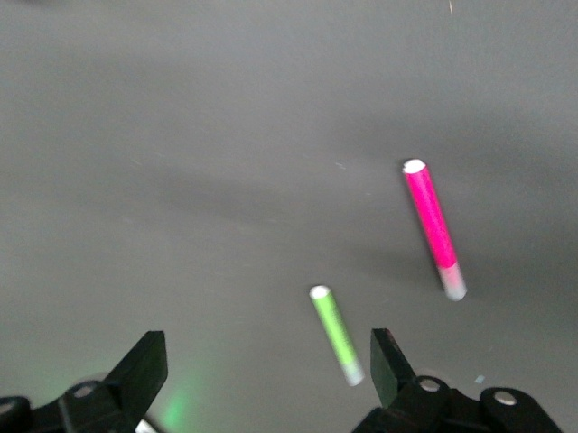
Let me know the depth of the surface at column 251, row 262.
Roughly 13.8 inches.
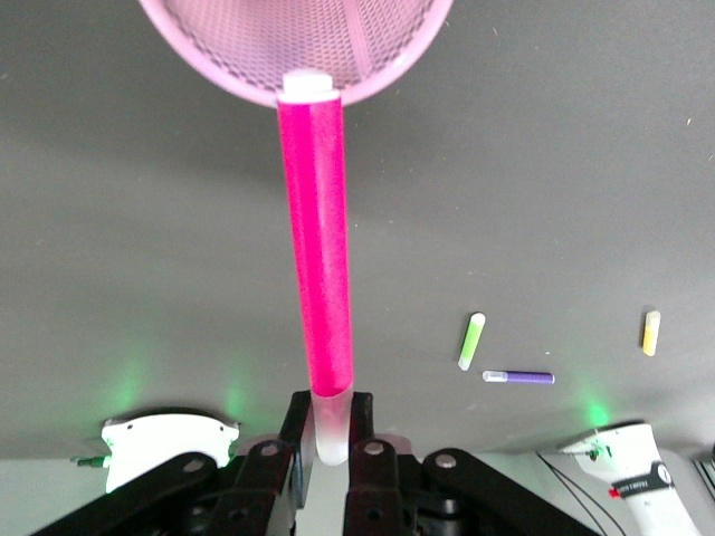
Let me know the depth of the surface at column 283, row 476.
Roughly 4.3 inches.
